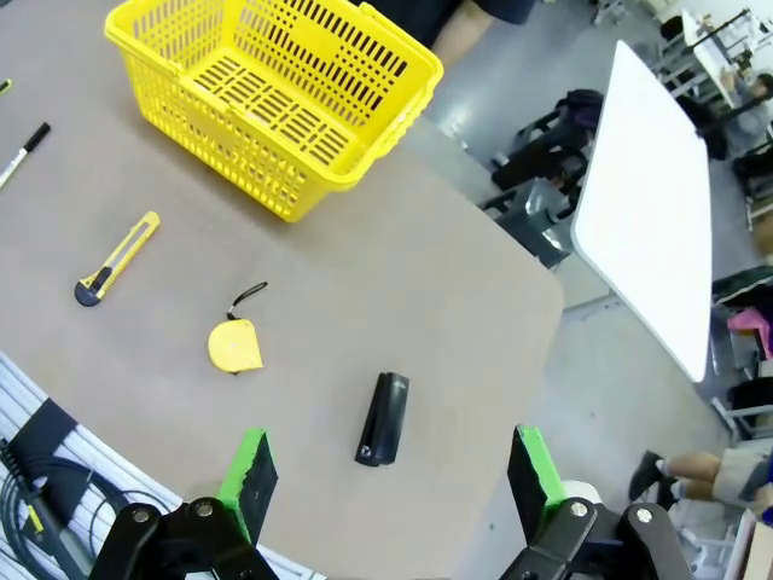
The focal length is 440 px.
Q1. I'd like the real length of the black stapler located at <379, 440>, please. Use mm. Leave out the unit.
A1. 116

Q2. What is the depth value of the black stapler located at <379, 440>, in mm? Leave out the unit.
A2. 496

